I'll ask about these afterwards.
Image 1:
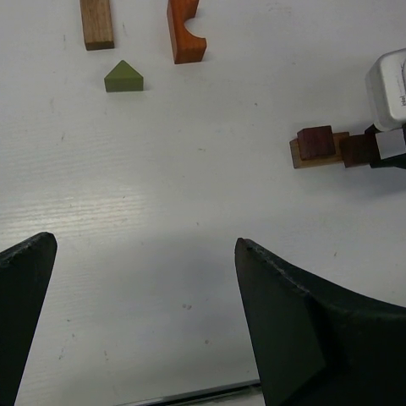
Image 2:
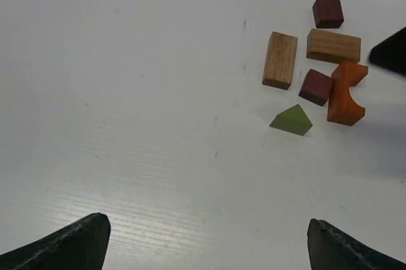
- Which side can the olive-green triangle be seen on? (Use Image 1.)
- Left.
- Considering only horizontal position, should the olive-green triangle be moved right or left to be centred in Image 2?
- Left.
